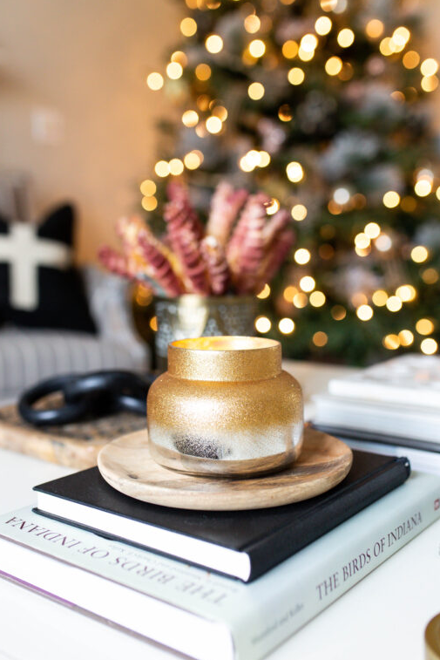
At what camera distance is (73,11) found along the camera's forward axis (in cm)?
244

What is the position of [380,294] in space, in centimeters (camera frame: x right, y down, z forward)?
(56, -13, 216)

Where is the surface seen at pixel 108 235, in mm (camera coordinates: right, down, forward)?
(-500, -422, 2752)

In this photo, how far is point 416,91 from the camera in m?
2.28

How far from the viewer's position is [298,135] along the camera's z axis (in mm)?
2242

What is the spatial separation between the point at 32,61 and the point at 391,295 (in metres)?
1.59

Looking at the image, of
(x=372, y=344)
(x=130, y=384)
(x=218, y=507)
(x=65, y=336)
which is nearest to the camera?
(x=218, y=507)

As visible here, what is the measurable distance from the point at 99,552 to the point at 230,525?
0.08 metres

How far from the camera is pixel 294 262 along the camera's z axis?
2.20 metres

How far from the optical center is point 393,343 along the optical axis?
2.08m

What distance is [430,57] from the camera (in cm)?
255

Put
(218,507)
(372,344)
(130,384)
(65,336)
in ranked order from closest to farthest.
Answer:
(218,507), (130,384), (65,336), (372,344)

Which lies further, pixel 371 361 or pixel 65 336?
pixel 371 361

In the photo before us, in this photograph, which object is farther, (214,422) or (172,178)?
(172,178)

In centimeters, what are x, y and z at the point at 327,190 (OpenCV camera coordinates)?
(39, -51, 225)

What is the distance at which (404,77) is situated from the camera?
2.23m

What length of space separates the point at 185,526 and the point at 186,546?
0.01 m

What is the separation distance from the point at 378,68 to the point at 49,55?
1249 mm

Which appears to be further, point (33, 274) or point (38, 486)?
point (33, 274)

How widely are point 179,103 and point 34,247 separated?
102 centimetres

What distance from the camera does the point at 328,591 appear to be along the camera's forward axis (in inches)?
13.8

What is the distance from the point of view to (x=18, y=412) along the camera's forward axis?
69cm

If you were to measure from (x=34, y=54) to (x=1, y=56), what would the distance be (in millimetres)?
187
